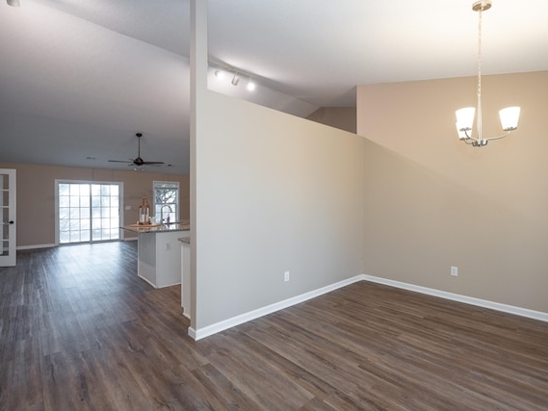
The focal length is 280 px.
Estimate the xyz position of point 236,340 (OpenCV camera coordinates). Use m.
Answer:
(-0.36, 1.28, 2.64)

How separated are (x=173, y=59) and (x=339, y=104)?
3.23 m

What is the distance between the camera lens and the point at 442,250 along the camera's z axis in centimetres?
387

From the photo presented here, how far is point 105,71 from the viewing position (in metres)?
4.28

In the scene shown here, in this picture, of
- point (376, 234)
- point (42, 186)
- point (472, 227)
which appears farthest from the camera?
point (42, 186)

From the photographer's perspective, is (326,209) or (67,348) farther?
(326,209)

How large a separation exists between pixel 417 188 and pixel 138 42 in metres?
4.38

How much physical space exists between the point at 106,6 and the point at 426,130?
4.17 metres

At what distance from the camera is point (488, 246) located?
3525mm

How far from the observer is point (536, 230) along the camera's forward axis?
3230mm

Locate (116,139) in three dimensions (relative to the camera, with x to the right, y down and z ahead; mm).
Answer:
(-3773, -1589, 6630)

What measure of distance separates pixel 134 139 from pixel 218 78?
3.52 metres

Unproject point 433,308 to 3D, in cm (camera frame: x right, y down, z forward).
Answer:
(199, 128, 347)

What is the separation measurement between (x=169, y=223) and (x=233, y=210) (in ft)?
9.43

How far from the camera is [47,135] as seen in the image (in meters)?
6.05

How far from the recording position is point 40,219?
7974 millimetres

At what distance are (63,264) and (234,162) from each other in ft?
17.1

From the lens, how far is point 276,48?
133 inches

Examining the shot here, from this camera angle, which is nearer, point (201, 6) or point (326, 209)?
point (201, 6)

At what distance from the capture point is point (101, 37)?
11.7ft

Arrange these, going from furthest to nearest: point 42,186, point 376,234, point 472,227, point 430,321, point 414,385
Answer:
point 42,186 → point 376,234 → point 472,227 → point 430,321 → point 414,385

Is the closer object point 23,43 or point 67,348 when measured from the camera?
point 67,348

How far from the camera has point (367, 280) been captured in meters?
4.57
